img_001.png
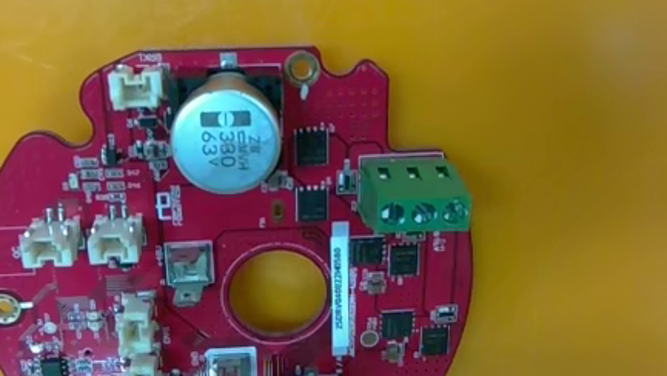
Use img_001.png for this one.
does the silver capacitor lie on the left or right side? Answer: Left
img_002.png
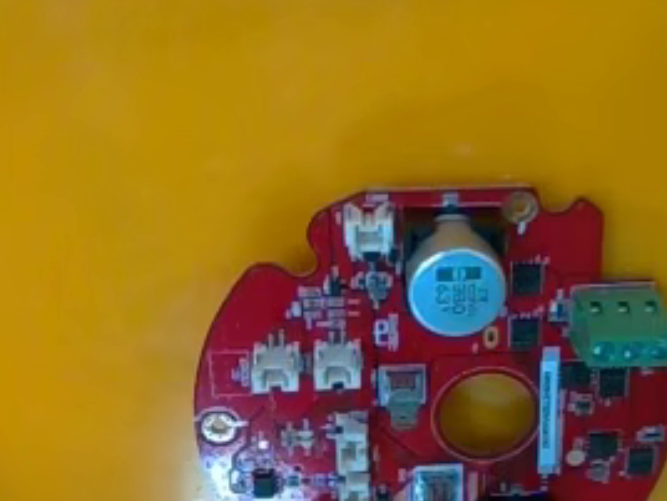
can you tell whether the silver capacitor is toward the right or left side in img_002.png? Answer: Right
